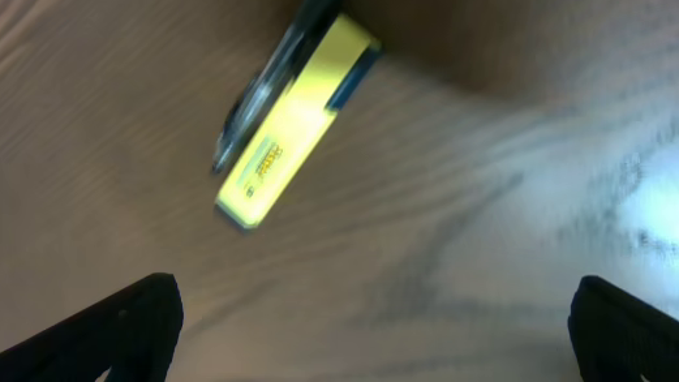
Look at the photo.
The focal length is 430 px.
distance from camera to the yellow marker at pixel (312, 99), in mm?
173 mm
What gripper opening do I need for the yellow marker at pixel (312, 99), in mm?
25 mm
